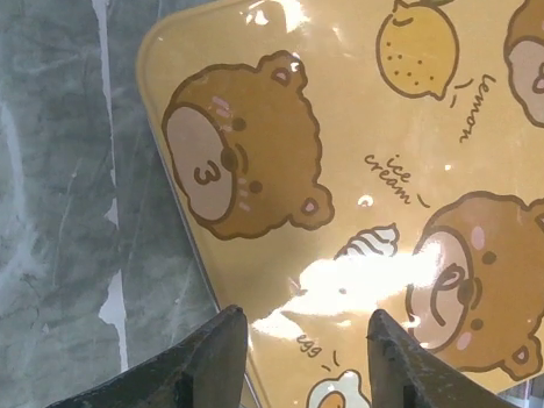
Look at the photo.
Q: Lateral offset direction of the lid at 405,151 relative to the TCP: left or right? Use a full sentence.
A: The side of the gripper that the lid at 405,151 is on is the right.
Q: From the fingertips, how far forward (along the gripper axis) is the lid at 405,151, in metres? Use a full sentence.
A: Moving straight along its axis, the tool tip reaches the level of the lid at 405,151 after 0.063 metres.
